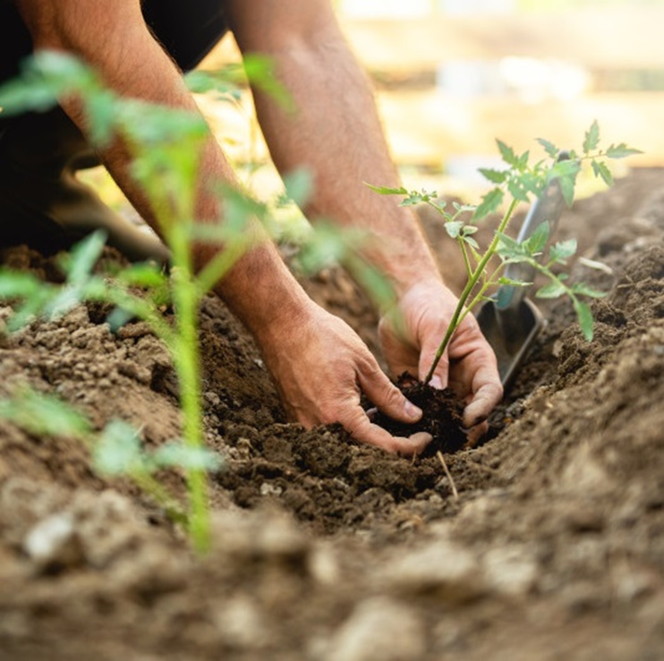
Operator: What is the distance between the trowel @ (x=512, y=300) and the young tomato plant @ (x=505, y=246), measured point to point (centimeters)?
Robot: 36.9
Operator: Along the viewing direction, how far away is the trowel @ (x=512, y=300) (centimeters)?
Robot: 162.4
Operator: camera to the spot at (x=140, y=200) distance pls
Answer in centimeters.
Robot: 137.9
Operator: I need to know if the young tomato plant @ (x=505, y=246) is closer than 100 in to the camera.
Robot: Yes
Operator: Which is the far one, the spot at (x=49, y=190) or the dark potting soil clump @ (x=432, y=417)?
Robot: spot at (x=49, y=190)
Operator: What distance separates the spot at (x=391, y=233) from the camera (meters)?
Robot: 1.642
